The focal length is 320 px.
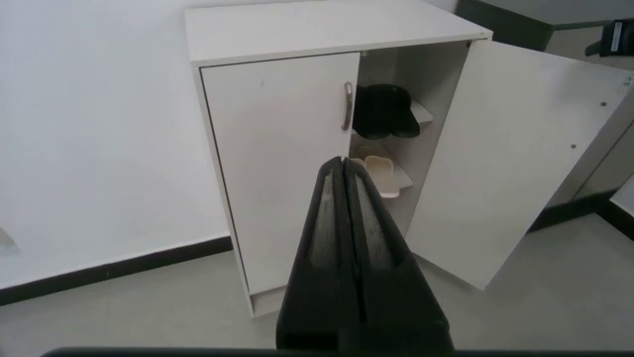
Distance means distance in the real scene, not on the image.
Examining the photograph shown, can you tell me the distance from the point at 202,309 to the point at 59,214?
52.5cm

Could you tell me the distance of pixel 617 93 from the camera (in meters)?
0.57

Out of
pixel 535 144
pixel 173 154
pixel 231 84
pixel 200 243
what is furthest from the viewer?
pixel 200 243

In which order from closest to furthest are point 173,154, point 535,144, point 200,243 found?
1. point 535,144
2. point 173,154
3. point 200,243

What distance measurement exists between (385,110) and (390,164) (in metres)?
0.24

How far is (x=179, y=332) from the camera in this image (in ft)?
3.47

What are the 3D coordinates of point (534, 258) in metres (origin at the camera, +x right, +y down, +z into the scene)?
(0.902, 0.312, 1.331)

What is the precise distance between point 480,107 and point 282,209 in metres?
0.51

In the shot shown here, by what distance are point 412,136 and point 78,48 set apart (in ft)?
2.55

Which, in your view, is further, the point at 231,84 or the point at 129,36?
the point at 129,36

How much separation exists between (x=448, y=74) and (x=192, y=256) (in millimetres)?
1050

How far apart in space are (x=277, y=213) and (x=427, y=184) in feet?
1.45

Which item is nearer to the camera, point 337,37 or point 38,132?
point 337,37

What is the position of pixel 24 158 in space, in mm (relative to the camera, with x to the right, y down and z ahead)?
(-735, -62, 812)

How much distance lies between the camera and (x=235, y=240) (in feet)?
2.49

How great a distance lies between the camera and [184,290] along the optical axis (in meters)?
1.15

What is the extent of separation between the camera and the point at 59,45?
687mm

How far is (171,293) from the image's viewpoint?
3.744 ft

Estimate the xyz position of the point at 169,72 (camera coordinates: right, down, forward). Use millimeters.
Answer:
(-358, -269, 792)

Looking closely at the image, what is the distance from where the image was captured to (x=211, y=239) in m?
1.22

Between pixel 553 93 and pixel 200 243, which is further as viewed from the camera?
pixel 200 243

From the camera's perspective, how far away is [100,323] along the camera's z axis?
1062mm

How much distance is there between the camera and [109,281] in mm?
1157
